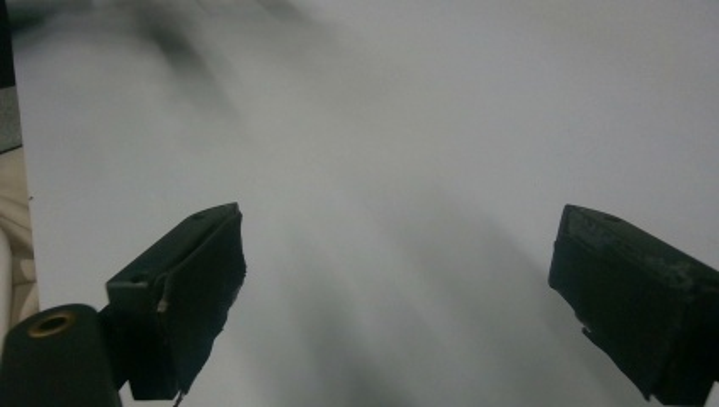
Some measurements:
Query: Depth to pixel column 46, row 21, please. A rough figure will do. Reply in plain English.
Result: In this image, the depth of pixel column 46, row 21 is roughly 33 centimeters.
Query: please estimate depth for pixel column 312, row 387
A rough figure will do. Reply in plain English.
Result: In camera coordinates, pixel column 312, row 387 has a depth of 13 centimeters.
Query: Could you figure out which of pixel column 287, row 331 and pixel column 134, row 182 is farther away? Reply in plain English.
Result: In terms of distance to the camera, between pixel column 287, row 331 and pixel column 134, row 182 the larger belongs to pixel column 134, row 182.
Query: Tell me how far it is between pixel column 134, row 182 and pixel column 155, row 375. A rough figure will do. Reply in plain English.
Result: Measured in 3D, the distance from pixel column 134, row 182 to pixel column 155, row 375 is 17 centimeters.
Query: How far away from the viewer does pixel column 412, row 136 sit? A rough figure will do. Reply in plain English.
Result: The distance from the camera to pixel column 412, row 136 comes out to 21 centimeters.
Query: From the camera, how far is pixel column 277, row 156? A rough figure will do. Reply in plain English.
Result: The range from the camera to pixel column 277, row 156 is 20 centimeters.
